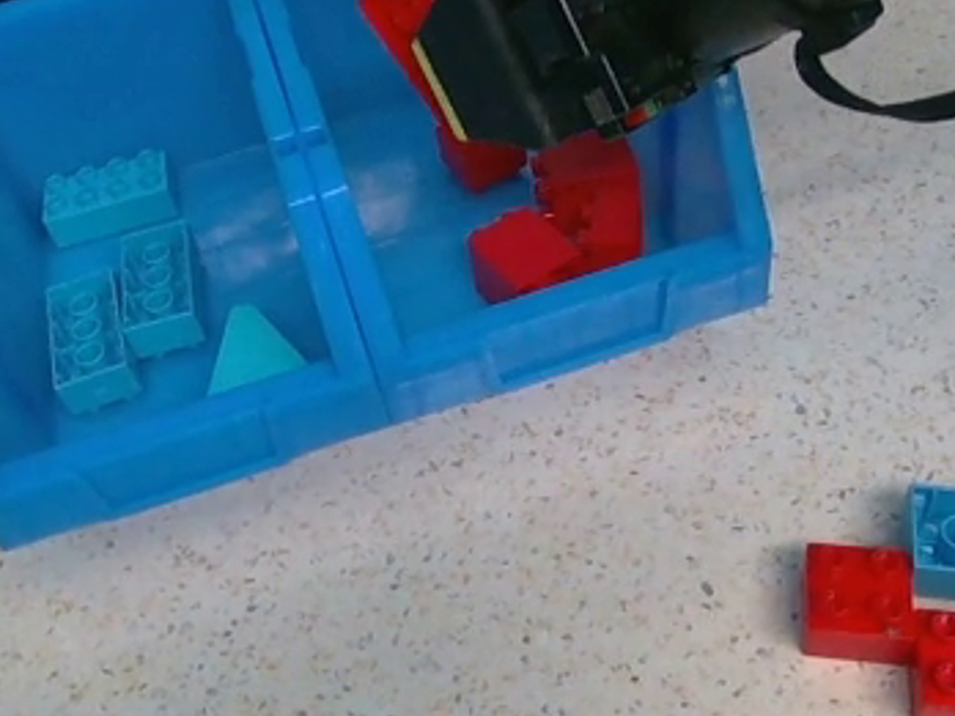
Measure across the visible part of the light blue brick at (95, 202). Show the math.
Actual size ≈ 6.3 cm
Opposite edges: (45, 216), (169, 182)
Size in the image = √((169 − 45)² + (216 − 182)²) = 129 px
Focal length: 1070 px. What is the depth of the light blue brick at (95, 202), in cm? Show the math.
Distance from the camera = focal length × actual size / size in the image = 1070 × 6.3 / 129 = 52.3 cm
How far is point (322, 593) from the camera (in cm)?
39.0
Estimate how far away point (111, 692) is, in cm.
37.8
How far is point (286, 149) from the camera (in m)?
0.38
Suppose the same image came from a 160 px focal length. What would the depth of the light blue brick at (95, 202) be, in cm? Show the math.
Distance from the camera = focal length × actual size / size in the image = 160 × 6.3 / 129 = 7.8 cm
